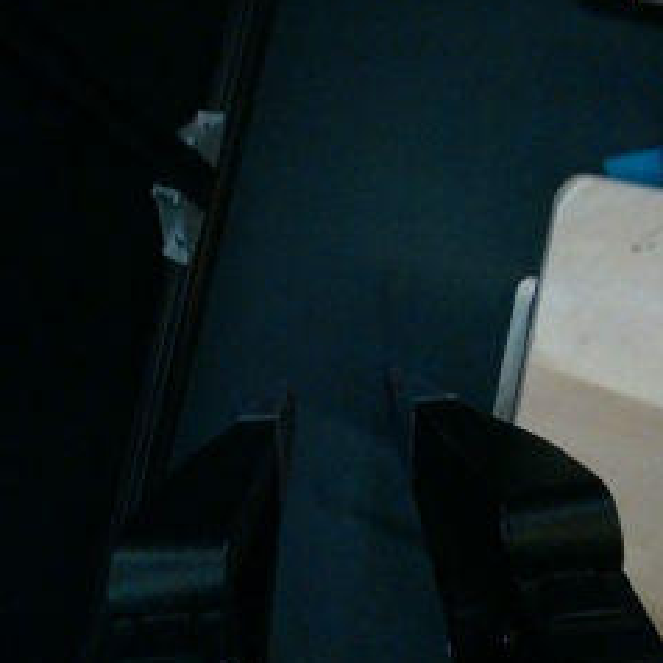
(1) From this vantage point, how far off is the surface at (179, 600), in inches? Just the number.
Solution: 2.3
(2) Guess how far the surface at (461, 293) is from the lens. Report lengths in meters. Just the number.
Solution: 0.233
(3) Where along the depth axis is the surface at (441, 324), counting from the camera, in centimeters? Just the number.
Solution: 23.5
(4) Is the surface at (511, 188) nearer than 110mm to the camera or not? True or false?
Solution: false
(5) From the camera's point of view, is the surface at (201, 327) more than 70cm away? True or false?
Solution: false
